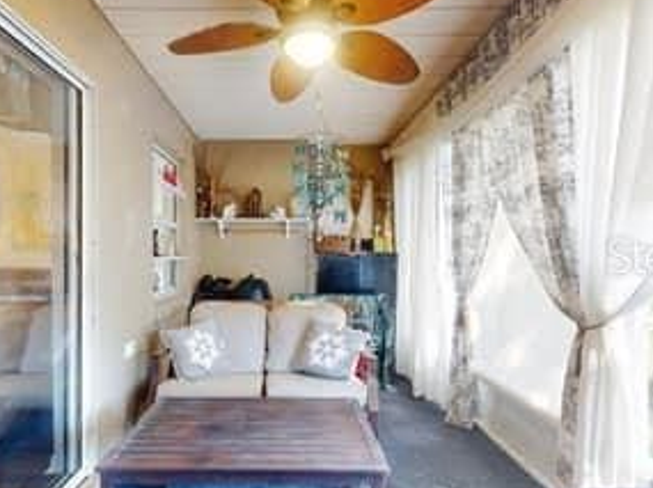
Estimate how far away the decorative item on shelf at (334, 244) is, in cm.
580.5
